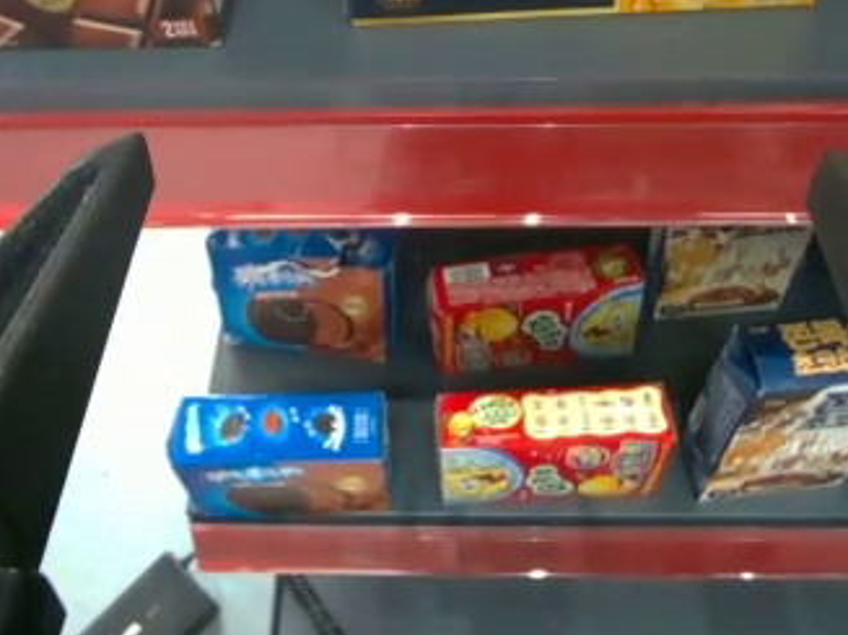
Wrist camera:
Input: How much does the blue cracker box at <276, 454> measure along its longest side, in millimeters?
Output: 128 mm.
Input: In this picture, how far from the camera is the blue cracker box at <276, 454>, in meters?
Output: 0.506 m.
